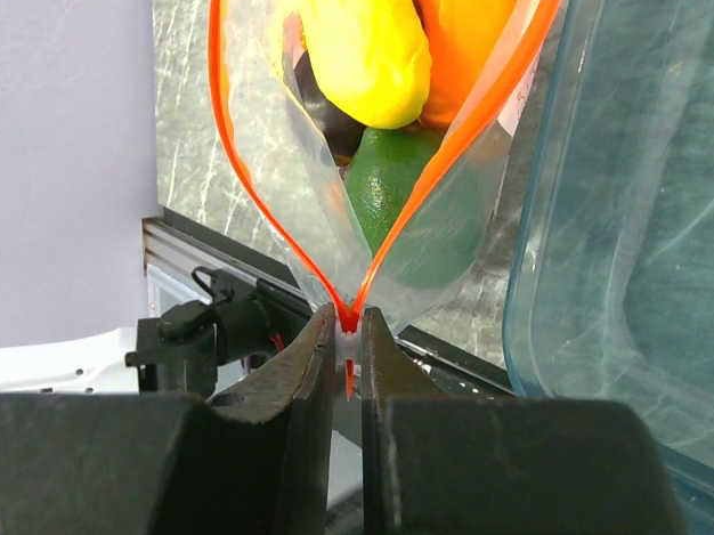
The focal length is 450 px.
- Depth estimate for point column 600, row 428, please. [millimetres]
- 32 millimetres
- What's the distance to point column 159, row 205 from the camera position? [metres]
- 0.659 metres
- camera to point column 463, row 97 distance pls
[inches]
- 7.3 inches
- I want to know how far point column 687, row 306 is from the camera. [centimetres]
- 24.4 centimetres
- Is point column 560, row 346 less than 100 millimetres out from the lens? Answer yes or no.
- no
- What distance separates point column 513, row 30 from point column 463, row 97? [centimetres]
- 3.1 centimetres
